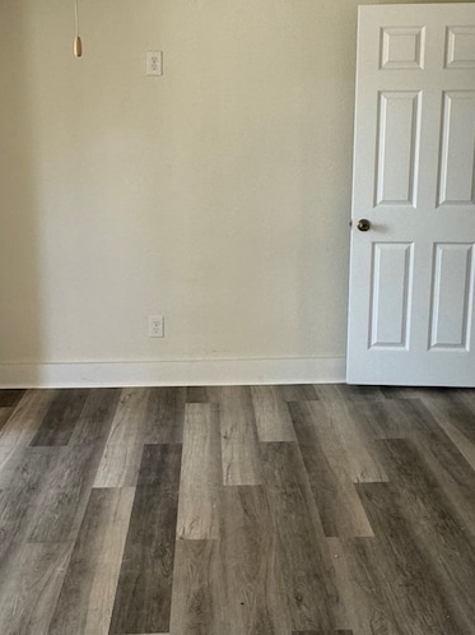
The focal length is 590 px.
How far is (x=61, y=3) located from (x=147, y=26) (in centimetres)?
45

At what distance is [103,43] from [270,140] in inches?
39.7

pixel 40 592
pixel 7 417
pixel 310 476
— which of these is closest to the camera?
pixel 40 592

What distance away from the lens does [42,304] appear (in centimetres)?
330

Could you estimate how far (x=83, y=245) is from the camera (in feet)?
10.6

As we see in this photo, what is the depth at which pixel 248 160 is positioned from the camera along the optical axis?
10.2ft

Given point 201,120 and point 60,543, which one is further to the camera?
point 201,120

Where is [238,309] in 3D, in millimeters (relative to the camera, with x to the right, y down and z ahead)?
(6, -57, 3369)

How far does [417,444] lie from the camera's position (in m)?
2.86

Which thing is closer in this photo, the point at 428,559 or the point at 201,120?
the point at 428,559

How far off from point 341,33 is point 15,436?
8.60ft

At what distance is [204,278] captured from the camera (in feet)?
10.8

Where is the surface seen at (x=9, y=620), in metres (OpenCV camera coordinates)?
(-0.70, 0.91, 1.89)

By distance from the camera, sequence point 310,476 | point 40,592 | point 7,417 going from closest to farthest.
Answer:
point 40,592, point 310,476, point 7,417

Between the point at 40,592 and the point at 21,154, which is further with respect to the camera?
the point at 21,154

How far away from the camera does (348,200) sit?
3213 mm

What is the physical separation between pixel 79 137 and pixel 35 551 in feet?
6.52

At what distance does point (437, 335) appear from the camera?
3278 millimetres

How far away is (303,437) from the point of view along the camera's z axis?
2.91 meters

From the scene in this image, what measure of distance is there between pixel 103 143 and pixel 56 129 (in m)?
0.26

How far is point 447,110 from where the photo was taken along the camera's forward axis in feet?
9.55

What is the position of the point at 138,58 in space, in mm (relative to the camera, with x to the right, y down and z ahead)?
(-519, -1354, 2925)

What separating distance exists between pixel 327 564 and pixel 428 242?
1.74m
